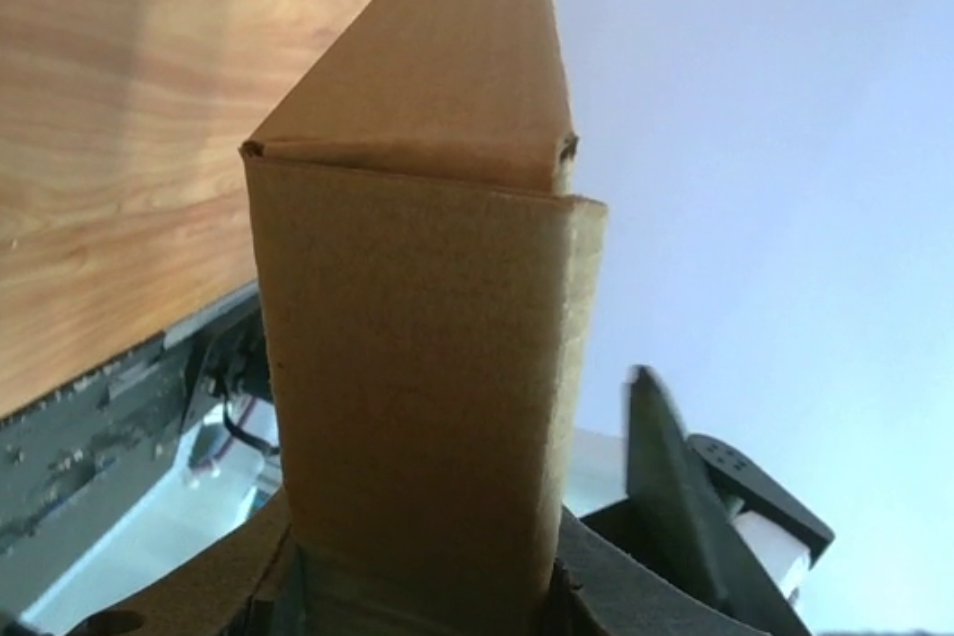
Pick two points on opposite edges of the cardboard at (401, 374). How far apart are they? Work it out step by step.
True size ≈ 3.4 cm
Endpoints: (275, 391), (581, 351)
Size in pixels = sqrt((581 - 275)^2 + (391 - 351)^2) = 309 px
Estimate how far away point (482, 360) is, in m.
0.080
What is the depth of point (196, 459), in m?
0.531
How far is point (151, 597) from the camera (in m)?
0.081
